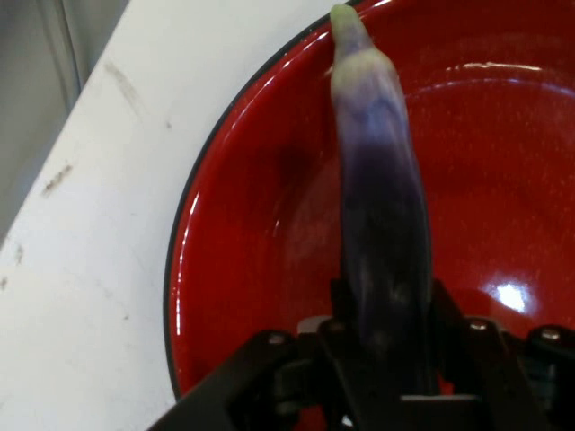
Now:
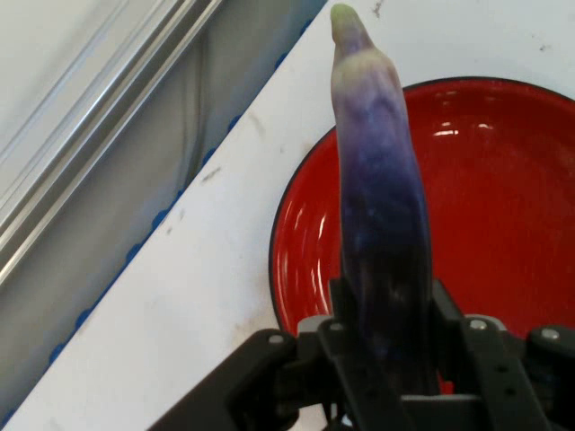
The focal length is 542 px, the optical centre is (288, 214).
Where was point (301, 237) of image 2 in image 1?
[220, 280]
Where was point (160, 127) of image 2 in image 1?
[17, 78]
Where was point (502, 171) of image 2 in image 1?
[547, 128]
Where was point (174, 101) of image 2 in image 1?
[29, 37]
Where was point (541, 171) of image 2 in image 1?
out of view
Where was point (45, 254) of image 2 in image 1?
out of view
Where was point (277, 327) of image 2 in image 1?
hidden
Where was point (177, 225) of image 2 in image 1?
[15, 270]
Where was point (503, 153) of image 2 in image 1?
[547, 96]
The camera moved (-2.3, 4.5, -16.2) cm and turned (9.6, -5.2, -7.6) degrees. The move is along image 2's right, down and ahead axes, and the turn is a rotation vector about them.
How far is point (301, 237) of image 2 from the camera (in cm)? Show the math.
Same point in image 1: (220, 280)
Lens distortion: small
Corrected for the turn = (220, 280) rotated by (-9.6, 5.2, 7.6) degrees = (254, 367)
Parallax in y = 367 - 237 = 130 px
Pixels from centre = 367 - 214 = 153 px
Depth = (focal length * move down - pixels from centre * move ahead) / parallax = (542 * 4.5 - 153 * (-16.2)) / 130 = (2439 - (-2478.6)) / 130 = 4917.6 / 130 = 37.8 cm
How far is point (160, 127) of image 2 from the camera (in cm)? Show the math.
Same point in image 1: (17, 78)
Lens distortion: small
Corrected for the turn = (17, 78) rotated by (-9.6, 5.2, 7.6) degrees = (96, 146)
Parallax in x = 96 - 160 = -64 px
Pixels from centre = 96 - 288 = -192 px
Depth = (focal length * move right - pixels from centre * move ahead) / parallax = (542 * (-2.3) - (-192) * (-16.2)) / (-64) = (-1246.6 - 3110.4) / (-64) = -4357 / (-64) = 68.1 cm
